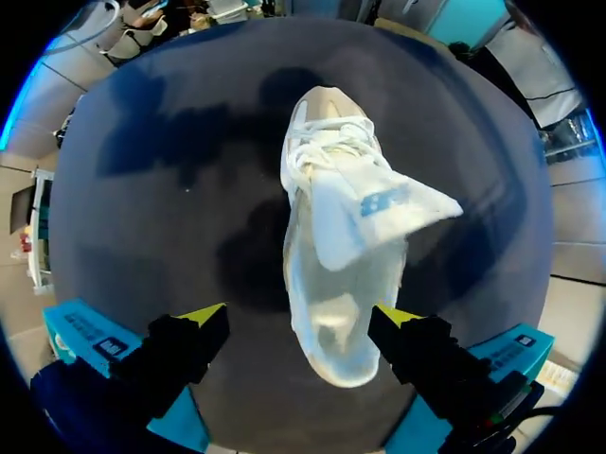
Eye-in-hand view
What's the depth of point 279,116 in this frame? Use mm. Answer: 225 millimetres
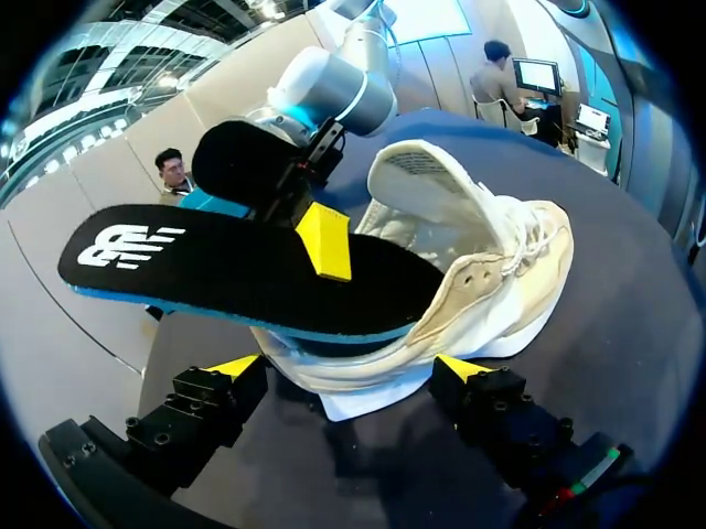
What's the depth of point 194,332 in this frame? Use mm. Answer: 321 millimetres
